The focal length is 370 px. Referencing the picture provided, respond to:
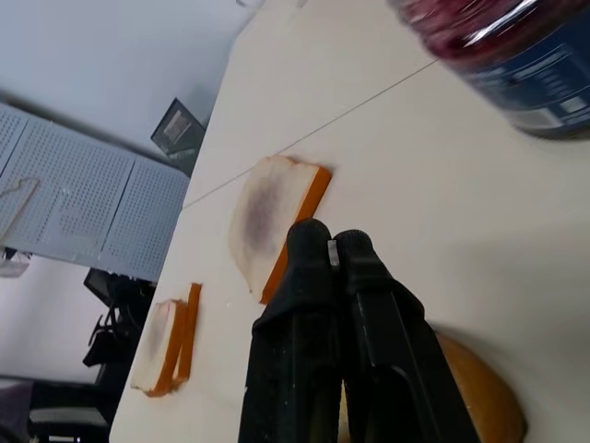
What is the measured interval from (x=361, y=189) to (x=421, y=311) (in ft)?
0.534

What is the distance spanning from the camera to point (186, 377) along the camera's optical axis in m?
0.369

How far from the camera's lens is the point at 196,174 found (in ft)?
2.173

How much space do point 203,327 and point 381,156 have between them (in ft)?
0.877

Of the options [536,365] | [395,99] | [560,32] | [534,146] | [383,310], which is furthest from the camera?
[395,99]

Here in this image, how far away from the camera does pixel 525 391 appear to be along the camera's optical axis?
0.114 meters

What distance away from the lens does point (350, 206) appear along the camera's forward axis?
231 mm

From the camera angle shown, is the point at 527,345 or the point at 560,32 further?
the point at 527,345

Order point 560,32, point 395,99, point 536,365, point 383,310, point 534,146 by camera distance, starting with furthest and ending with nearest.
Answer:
1. point 395,99
2. point 534,146
3. point 536,365
4. point 560,32
5. point 383,310

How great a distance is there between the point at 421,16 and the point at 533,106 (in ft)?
0.158

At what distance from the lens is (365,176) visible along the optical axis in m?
0.229

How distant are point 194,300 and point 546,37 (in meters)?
0.401

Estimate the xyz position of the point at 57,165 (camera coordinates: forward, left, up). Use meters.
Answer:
(1.327, 0.879, 0.210)

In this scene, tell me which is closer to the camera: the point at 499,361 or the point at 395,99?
the point at 499,361

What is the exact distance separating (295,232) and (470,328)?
0.086 m

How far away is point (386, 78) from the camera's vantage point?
0.802 feet

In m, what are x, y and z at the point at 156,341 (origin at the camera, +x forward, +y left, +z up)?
(0.432, 0.165, -0.144)

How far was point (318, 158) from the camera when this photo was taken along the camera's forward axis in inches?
11.29

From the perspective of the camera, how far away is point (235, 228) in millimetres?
356

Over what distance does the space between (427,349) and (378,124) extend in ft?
0.644

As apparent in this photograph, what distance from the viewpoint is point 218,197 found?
492 mm

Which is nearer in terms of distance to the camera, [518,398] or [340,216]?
[518,398]

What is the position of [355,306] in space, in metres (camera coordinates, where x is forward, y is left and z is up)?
(0.067, -0.012, -0.016)
